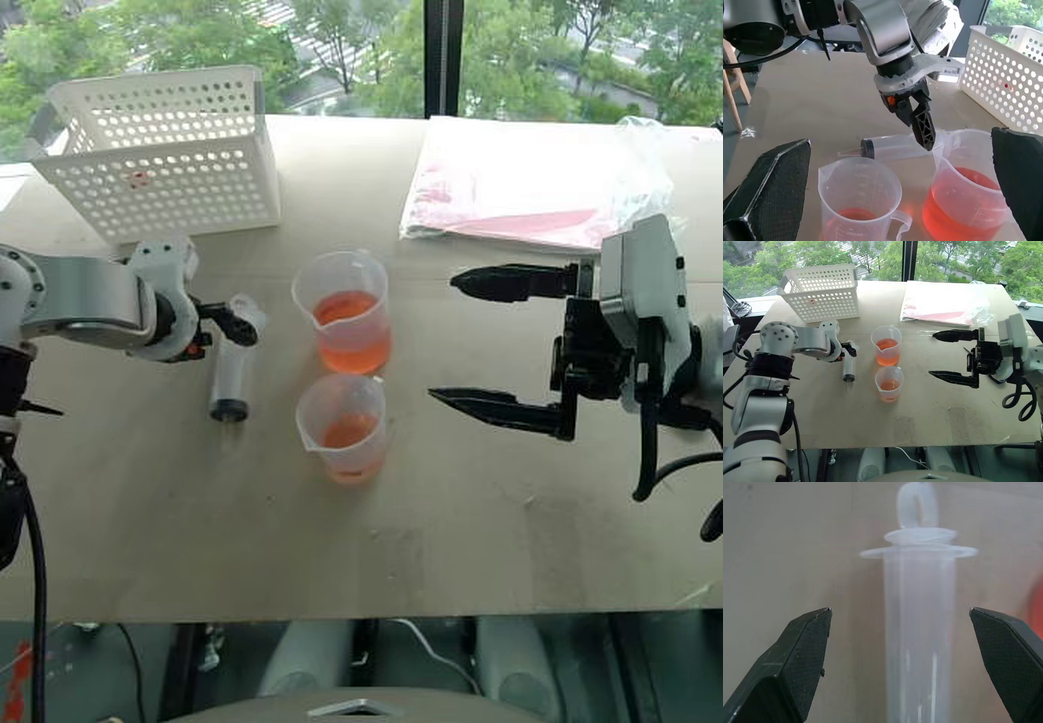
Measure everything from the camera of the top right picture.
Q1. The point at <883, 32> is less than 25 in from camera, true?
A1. yes

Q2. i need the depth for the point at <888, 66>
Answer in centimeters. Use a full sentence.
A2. The depth of the point at <888, 66> is 32.6 cm.

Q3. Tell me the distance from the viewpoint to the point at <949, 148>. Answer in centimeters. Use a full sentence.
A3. The point at <949, 148> sits 30.7 cm from the camera.

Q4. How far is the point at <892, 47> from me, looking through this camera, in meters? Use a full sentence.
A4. In this image, the depth of the point at <892, 47> is roughly 0.308 m.

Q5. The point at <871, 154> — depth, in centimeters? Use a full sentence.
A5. The range from the camera to the point at <871, 154> is 37.5 cm.

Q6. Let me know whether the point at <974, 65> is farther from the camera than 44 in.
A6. no

